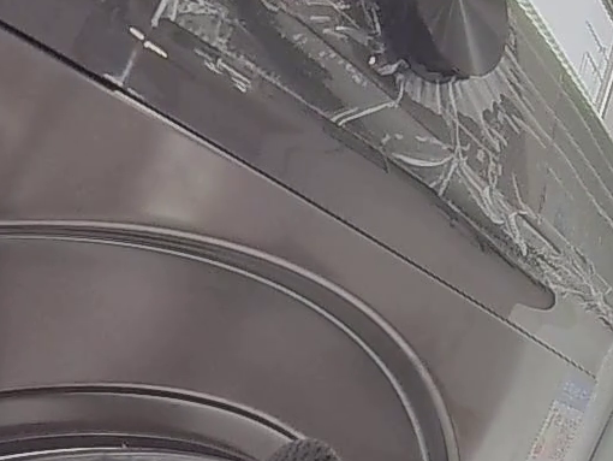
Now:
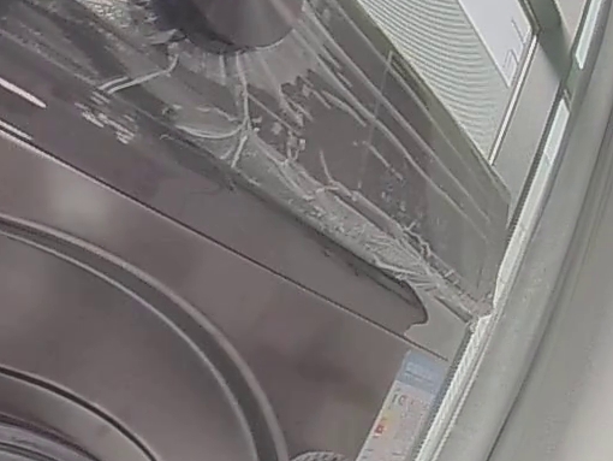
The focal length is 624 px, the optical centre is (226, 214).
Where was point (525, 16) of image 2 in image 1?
[611, 20]
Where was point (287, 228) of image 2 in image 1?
[479, 253]
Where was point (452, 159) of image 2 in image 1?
[609, 176]
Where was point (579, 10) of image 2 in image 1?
out of view
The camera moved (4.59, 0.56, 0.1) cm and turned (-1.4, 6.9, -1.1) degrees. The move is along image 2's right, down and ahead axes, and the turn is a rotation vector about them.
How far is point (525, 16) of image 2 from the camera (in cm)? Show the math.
Same point in image 1: (611, 20)
Lens distortion: too large to triangulate
Depth ≈ 204.2 cm
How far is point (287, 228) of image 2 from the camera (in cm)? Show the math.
Same point in image 1: (479, 253)
Lens distortion: too large to triangulate
Depth ≈ 24.5 cm
